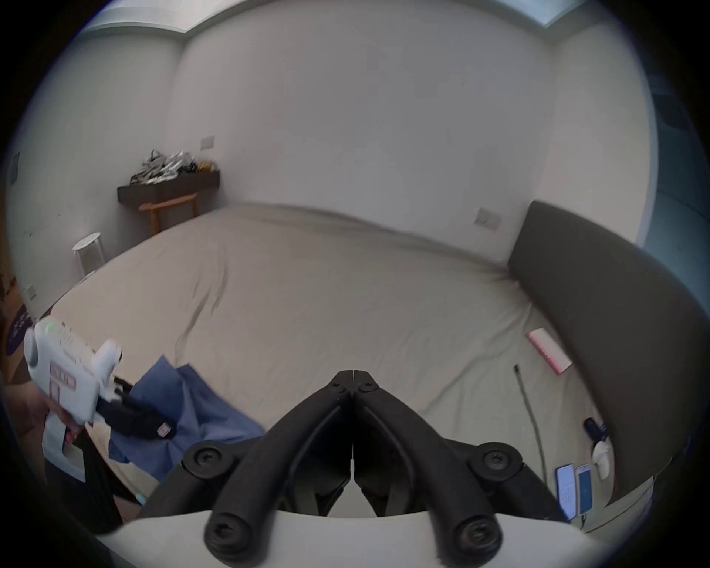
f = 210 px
> For this image, determine the depth of pixel (320, 110). Tell me briefly.
Around 39.3 in.
> Report the depth value at pixel (479, 326). Tell me briefly.
Around 23.7 in.
> Are the camera and pixel (372, 184) less than 30 in apart? (Y/N)
N
> Estimate, in the real 3D scene, the distance from pixel (469, 365) to pixel (479, 326). Answer in a sentence.
I get 7.9 in.
> Check whether the distance from the camera to pixel (469, 365) exceeds 40 in. (Y/N)
N
> For the log: distance between pixel (253, 129) and pixel (424, 191)? Answer in a sentence.
It's about 49.7 in.
> From the camera, how far is pixel (253, 129)? Answer in a sentence.
Its depth is about 43.7 in.
> Depth reading at pixel (435, 362)? Answer in a sentence.
Pixel (435, 362) sits about 17.9 in away.
